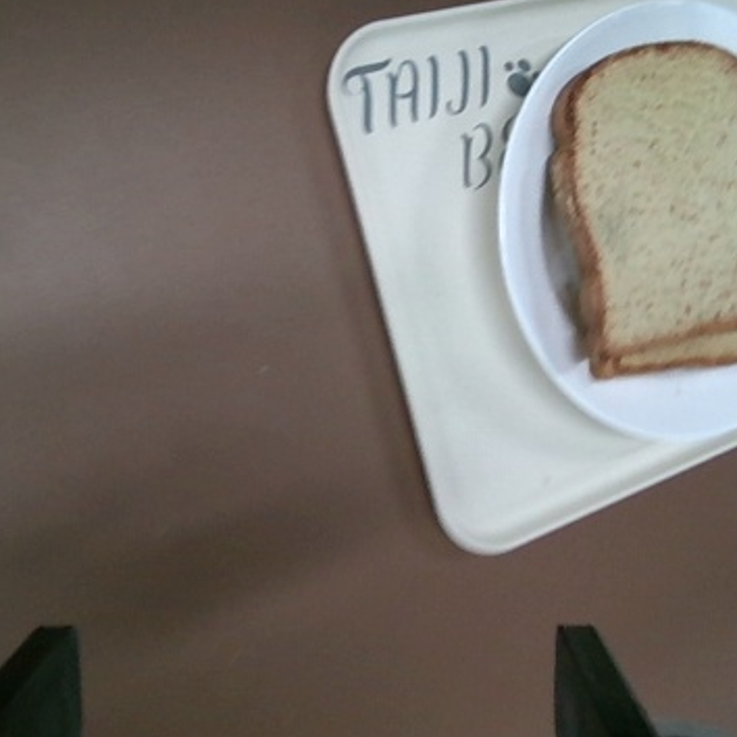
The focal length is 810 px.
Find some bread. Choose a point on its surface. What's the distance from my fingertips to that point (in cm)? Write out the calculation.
Where the fingertips would meet: pixel (320, 643), depth ~ 16.4 cm
Bread: pixel (667, 167), depth ~ 38.5 cm
Ahead = object depth - fingertip depth = 38.5 - 16.4 = 22.1 cm
Right of the fingertips ~ 15.2 cm
Down from the fingertips ~ -14.4 cm
Total distance = sqrt(ahead**2 + right**2 + down**2) = sqrt(22.1**2 + 15.2**2 + (-14.4)**2) = 30.4 cm
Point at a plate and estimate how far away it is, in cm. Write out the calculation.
Position in the image: (704, 402)
Opposite edges: (673, 1), (673, 440)
Size in pixels = 440 - 1 = 439 px
Physical size ~ 23.6 cm
Distance from the camera = focal length * physical size / size in pixels = 810 * 23.6 / 439 = 43.5 cm
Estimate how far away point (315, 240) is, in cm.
37.7
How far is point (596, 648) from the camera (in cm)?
13.8
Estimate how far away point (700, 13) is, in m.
0.427
